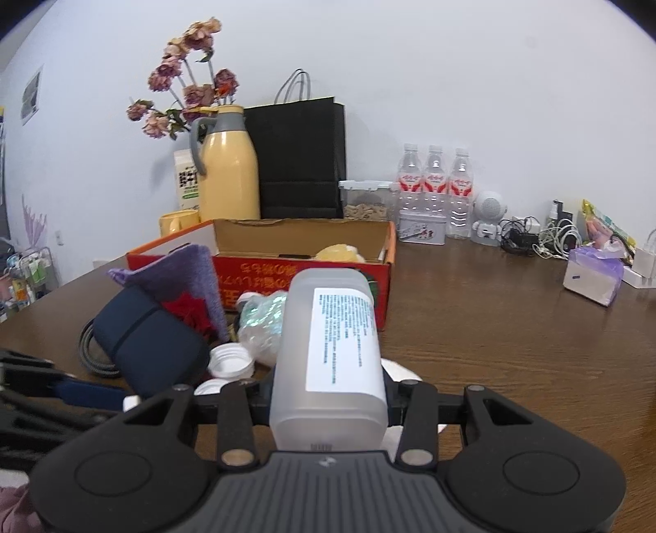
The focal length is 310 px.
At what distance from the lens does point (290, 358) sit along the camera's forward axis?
0.100 metres

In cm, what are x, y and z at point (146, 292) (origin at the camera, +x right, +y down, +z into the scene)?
(-18.0, -0.3, 26.4)

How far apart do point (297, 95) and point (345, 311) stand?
2.662 ft

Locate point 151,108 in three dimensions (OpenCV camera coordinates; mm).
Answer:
(-514, -542, 650)

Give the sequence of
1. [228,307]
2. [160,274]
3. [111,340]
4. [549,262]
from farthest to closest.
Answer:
[549,262] → [228,307] → [160,274] → [111,340]

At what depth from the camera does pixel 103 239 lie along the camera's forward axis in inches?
43.36

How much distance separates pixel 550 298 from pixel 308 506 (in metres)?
0.484

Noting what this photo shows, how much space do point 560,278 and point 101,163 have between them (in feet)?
5.246

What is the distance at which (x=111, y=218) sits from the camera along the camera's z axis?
1.042m

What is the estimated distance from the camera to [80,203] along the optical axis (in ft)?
3.505

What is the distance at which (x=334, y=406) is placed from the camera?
84mm

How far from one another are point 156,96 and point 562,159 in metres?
1.306

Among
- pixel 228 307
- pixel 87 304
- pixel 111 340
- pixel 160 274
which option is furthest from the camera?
pixel 87 304

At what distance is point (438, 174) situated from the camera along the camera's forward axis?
0.671m

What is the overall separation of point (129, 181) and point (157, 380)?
1.122 metres

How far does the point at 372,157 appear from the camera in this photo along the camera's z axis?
2.392 ft

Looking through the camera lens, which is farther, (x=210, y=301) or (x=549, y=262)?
(x=549, y=262)

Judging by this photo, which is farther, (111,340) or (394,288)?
(394,288)

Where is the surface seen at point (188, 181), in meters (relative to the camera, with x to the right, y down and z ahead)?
(-0.363, -0.295, 0.694)

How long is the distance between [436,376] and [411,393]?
0.163 metres

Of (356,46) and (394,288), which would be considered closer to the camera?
(394,288)

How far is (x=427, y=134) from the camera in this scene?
66.7 cm

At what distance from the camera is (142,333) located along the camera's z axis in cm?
21.5
